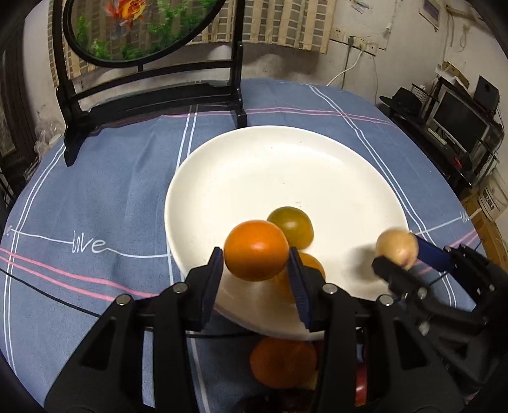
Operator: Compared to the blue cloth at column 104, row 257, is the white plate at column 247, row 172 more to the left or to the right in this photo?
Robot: right
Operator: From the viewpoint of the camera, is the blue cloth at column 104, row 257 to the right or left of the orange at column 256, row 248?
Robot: left
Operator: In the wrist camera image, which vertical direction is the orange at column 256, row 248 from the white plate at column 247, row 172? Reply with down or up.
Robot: down
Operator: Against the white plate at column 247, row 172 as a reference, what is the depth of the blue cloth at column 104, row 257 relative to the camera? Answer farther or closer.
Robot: closer
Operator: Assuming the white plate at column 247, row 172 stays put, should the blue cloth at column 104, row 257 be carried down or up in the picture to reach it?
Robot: up
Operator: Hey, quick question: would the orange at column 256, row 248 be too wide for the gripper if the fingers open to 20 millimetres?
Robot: yes
